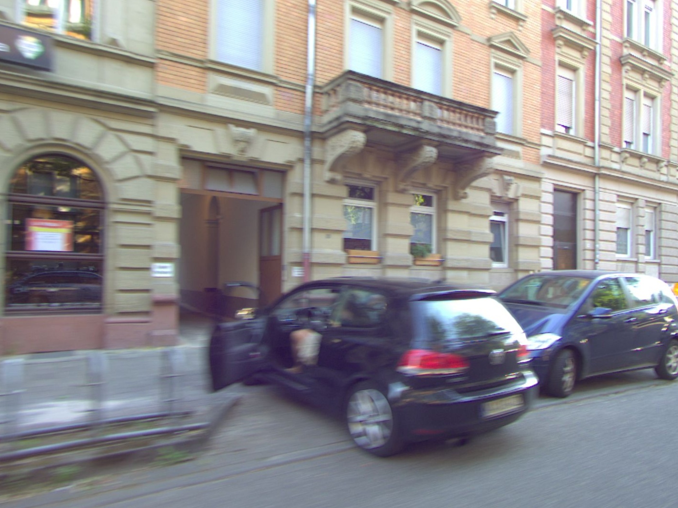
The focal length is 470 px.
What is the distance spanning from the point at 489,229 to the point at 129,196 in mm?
10111

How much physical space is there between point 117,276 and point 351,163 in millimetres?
5313

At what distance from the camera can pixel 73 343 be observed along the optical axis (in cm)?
785

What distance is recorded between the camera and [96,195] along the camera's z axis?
390 inches

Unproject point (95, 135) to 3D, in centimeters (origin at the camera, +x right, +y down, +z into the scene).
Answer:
(-414, -193, 800)

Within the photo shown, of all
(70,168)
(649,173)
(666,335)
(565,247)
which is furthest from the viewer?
(649,173)

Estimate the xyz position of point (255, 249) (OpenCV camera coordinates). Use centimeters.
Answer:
(-203, -10, 1147)

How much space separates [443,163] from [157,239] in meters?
7.23

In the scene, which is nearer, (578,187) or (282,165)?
(282,165)

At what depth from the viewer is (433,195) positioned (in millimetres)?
12309

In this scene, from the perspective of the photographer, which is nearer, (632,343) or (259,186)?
(632,343)

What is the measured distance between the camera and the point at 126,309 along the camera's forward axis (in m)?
8.20

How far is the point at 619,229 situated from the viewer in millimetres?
17365

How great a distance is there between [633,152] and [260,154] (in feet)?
46.6

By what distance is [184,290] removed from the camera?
1724 centimetres

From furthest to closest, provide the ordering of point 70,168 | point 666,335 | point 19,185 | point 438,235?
1. point 438,235
2. point 70,168
3. point 19,185
4. point 666,335

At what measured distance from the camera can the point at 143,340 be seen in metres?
8.22

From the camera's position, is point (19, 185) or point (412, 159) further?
point (412, 159)

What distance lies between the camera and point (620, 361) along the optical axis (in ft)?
22.0

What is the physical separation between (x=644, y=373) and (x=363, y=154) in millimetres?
6592

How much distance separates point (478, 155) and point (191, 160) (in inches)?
261

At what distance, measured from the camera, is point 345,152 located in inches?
390

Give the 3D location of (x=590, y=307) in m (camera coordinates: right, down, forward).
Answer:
(3.32, 0.68, 6.29)
